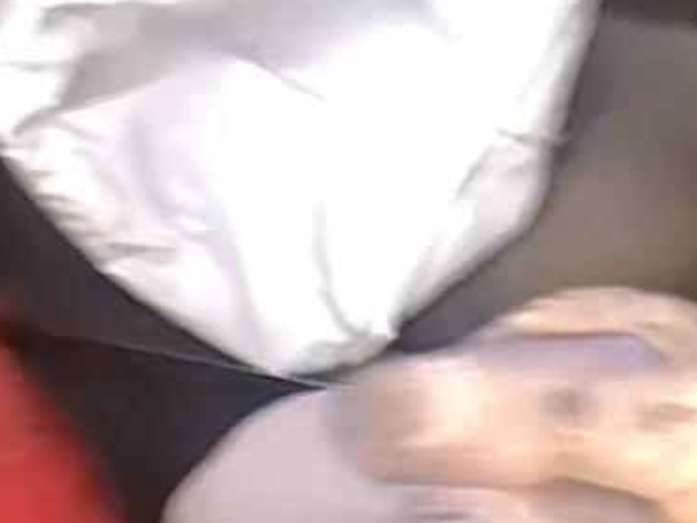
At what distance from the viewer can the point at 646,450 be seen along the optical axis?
0.640ft

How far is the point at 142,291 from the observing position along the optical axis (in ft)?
2.441

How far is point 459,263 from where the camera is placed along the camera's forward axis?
82.4 centimetres

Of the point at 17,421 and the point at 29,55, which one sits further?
the point at 29,55

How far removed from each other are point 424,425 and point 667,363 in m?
0.043

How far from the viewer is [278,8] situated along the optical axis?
3.576 feet

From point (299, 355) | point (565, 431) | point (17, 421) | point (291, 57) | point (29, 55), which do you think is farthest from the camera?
point (291, 57)

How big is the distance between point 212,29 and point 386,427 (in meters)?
0.949

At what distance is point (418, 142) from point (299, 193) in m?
0.093

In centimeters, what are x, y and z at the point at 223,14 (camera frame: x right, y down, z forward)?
(-11.7, -23.0, 110.0)

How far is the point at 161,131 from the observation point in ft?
2.628

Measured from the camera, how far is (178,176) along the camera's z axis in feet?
2.614

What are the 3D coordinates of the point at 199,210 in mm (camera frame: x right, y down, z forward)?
(-102, -35, 799)

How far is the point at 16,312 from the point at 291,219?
0.909ft

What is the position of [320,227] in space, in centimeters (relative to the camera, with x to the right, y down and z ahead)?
(-2.1, -2.4, 85.0)

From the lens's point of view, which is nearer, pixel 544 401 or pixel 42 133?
pixel 544 401

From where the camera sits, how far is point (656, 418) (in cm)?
19.6

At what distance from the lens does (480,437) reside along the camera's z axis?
193 millimetres

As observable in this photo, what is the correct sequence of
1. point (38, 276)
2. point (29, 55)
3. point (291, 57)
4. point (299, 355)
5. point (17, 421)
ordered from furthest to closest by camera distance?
point (291, 57) → point (38, 276) → point (299, 355) → point (29, 55) → point (17, 421)

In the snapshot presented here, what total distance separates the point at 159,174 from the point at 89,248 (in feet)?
0.288

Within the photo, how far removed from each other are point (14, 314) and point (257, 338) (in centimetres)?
28.4

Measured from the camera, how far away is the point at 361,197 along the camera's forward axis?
848 millimetres
